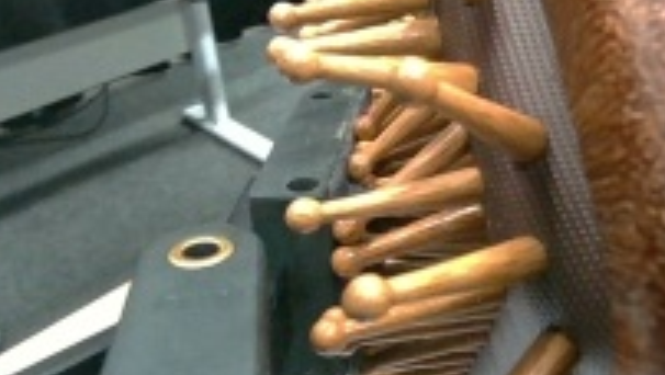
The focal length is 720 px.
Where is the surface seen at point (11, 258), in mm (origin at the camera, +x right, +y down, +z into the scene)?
(-676, 150, 1668)

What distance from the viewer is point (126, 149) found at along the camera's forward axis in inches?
79.43

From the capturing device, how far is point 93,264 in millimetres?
1615

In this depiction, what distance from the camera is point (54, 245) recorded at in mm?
1689

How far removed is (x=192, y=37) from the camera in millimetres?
1808

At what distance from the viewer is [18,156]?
2036 millimetres

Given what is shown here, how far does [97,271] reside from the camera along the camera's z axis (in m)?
1.60

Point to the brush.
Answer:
(643,133)

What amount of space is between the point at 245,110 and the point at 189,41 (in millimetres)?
311

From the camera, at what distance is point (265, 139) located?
1.88 m

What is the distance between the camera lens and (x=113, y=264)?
1.61 meters

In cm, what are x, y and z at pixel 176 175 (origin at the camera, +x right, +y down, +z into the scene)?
(-38.0, -3.0, 187.9)
